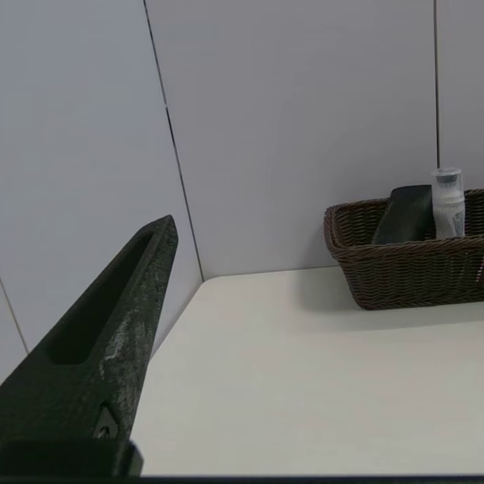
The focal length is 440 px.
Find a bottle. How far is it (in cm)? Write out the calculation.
Position in the image: (449, 200)
Endpoints: (432, 203), (464, 202)
Span in pixels = √((464 - 432)² + (203 - 202)²) = 32 px
Actual span ≈ 3.9 cm
Distance = focal length · actual span / span in pixels = 440 · 3.9 / 32 = 53.6 cm
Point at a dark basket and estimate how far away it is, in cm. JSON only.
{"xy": [428, 273], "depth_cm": 52.9}
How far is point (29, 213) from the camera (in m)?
0.348
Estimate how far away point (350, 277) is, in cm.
54.6
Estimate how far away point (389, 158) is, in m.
0.659
